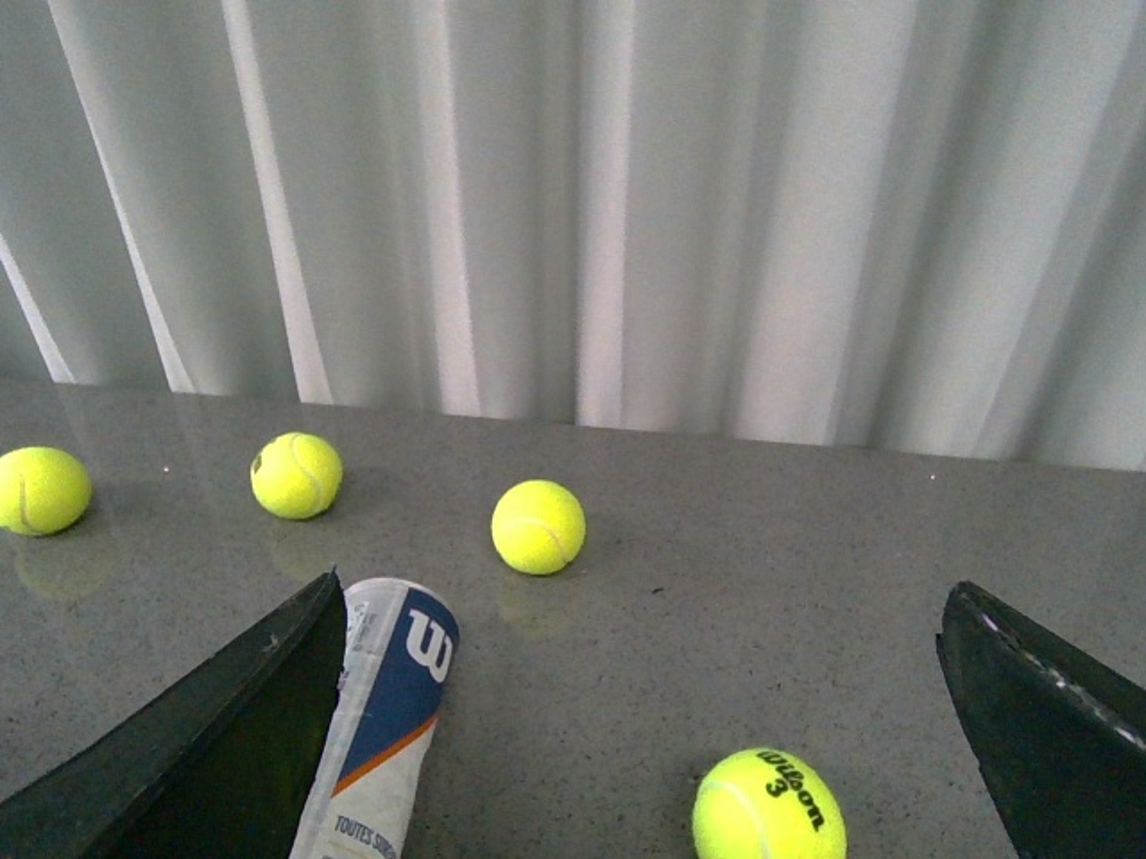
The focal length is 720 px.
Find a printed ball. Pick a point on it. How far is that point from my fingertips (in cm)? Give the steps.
Where the fingertips would meet: pixel (630, 598), depth ≈ 10.0 cm
Printed ball: pixel (772, 806), depth ≈ 30.8 cm
Ahead = object depth − fingertip depth = 30.8 − 10.0 = 20.8 cm
Right of the fingertips ≈ 7.8 cm
Down from the fingertips ≈ 13.8 cm
Straight-line distance = √(ahead² + right² + down²) = √(20.8² + 7.8² + 13.8²) = 26.2 cm
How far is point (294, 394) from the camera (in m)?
0.761
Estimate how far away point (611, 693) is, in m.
0.432
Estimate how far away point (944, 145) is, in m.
0.571
